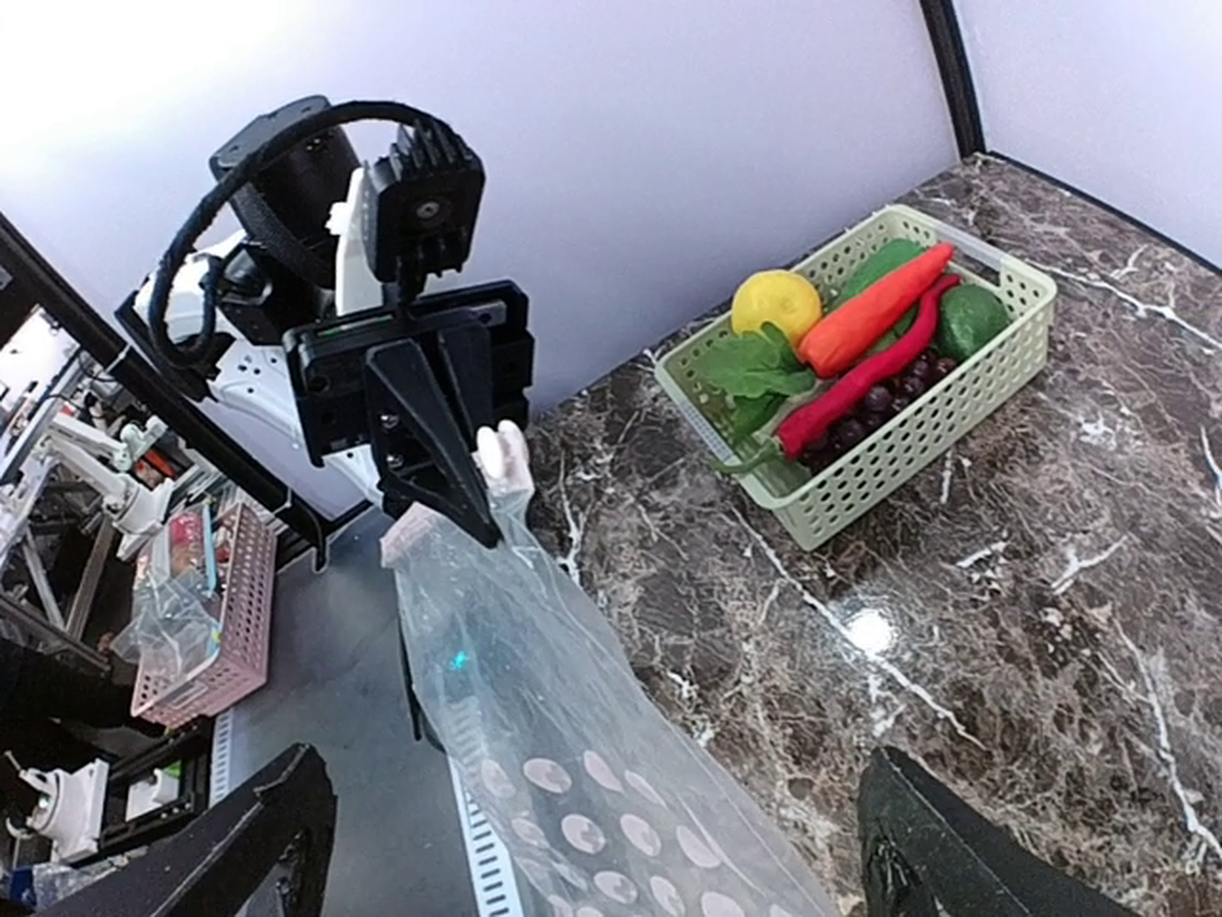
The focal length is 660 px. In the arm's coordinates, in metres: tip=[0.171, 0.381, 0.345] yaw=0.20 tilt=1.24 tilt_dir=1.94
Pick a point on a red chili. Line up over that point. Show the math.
Red chili: at (860, 379)
Going straight down, the gripper lands at: (854, 891)
Offset right in the picture ~ 0.089 m
Offset up in the picture ~ 0.323 m
Picture right, in the arm's axes = (cos(yaw), sin(yaw)) = (cos(0.20), sin(0.20)) = (0.980, 0.199)
Picture up, in the arm's axes = (-sin(yaw), cos(yaw)) = (-0.199, 0.980)
Move = offset right * picture right + offset up * picture up = 0.089 * (0.980, 0.199) + 0.323 * (-0.199, 0.980) = (0.023, 0.334) m
Target = tip + move = (0.171, 0.381) + (0.023, 0.334) = (0.194, 0.715) m
Distance to move = sqrt(0.023**2 + 0.334**2) = 0.335 m
Lined up already (within 0.02 m)? 0.335 >= 0.02, so no
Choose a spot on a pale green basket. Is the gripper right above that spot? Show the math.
Pale green basket: at (955, 409)
Going straight down, the gripper lands at: (854, 891)
Offset right in the picture ~ 0.152 m
Offset up in the picture ~ 0.298 m
Picture right, in the arm's axes = (cos(yaw), sin(yaw)) = (cos(0.20), sin(0.20)) = (0.980, 0.199)
Picture up, in the arm's axes = (-sin(yaw), cos(yaw)) = (-0.199, 0.980)
Move = offset right * picture right + offset up * picture up = 0.152 * (0.980, 0.199) + 0.298 * (-0.199, 0.980) = (0.090, 0.322) m
Target = tip + move = (0.171, 0.381) + (0.090, 0.322) = (0.261, 0.703) m
Distance to move = sqrt(0.090**2 + 0.322**2) = 0.334 m
Lined up (within 0.02 m)? 0.334 >= 0.02, so no
